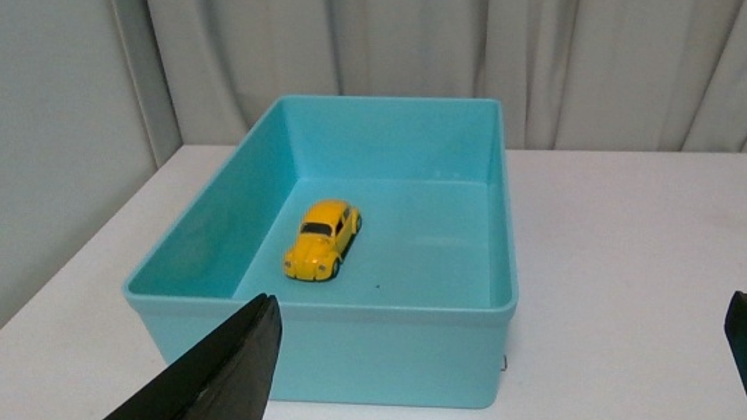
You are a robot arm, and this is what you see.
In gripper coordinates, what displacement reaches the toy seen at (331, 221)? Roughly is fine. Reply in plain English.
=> Move the gripper 11 centimeters to the left, 20 centimeters down and 32 centimeters forward.
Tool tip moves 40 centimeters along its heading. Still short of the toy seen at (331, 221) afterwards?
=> No.
